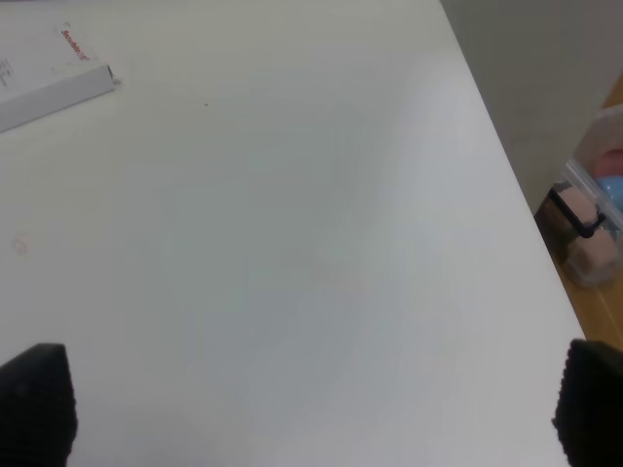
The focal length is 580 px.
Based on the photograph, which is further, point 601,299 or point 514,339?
point 601,299

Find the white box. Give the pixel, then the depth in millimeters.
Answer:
(38, 74), 436 millimeters

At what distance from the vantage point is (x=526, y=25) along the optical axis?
79.6 centimetres

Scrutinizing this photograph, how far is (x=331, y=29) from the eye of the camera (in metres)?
0.512

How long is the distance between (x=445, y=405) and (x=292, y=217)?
0.488 feet

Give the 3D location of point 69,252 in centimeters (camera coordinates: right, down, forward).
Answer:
(-14.4, 0.9, 35.6)

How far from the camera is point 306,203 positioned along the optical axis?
389mm

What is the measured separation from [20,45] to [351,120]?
10.33 inches

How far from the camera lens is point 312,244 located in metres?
0.369

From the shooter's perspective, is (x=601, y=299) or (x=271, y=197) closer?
(x=271, y=197)

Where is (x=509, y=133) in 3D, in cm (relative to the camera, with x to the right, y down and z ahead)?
(32.8, -17.0, 96.6)

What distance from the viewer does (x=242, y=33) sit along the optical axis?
0.502 meters

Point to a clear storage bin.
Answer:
[590,208]

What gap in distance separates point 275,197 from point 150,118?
119 mm

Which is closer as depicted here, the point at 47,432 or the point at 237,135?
the point at 47,432

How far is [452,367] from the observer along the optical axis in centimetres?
32.4

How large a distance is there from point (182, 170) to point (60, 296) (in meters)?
0.115

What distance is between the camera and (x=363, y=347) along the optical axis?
1.077ft

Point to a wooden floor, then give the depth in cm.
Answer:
(596, 325), 131.6 cm

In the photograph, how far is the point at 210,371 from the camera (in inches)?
12.39
